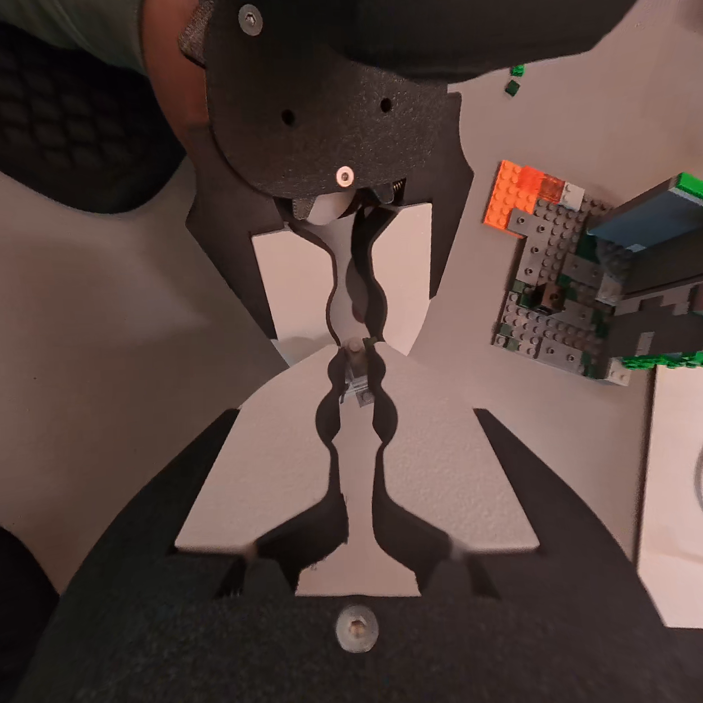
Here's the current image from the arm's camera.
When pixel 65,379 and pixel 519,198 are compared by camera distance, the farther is pixel 519,198.
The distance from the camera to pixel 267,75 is 102 millimeters.
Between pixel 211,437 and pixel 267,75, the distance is 96 millimeters.
